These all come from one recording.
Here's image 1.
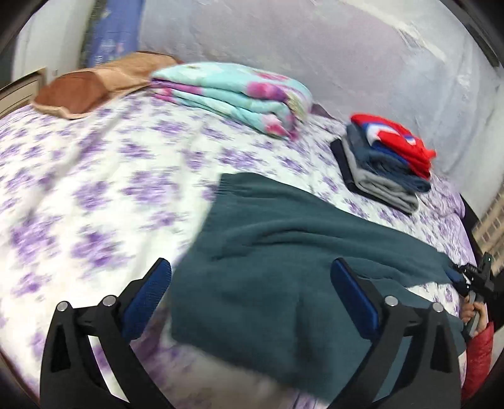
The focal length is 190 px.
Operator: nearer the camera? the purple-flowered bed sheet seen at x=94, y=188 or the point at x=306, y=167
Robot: The purple-flowered bed sheet seen at x=94, y=188.
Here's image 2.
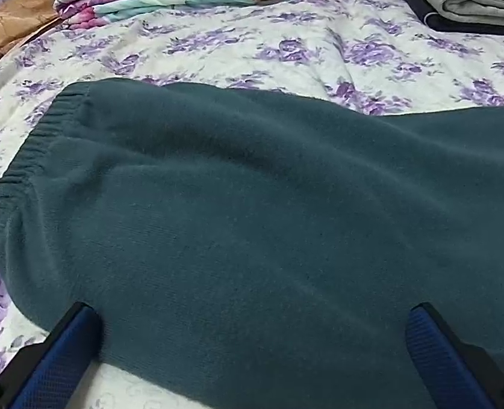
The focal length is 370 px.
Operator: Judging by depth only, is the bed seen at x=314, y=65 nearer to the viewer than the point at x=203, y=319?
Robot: No.
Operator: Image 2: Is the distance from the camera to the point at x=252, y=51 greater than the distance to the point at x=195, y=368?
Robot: Yes.
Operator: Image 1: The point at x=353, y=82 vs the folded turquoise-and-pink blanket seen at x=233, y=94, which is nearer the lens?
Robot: The folded turquoise-and-pink blanket seen at x=233, y=94.
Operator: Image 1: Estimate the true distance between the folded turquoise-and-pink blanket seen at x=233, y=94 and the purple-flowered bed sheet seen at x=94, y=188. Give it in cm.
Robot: Approximately 37.0 cm.
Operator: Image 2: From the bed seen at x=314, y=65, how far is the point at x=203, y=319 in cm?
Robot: Approximately 20.7 cm.
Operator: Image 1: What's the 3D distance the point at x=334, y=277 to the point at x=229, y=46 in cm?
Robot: Approximately 89.2 cm.
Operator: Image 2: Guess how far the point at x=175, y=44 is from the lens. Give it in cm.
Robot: Approximately 33.4 cm.
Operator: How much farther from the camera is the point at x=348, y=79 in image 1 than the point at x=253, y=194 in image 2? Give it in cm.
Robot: 46.8 cm.
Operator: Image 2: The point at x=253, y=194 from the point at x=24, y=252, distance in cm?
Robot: Approximately 8.5 cm.
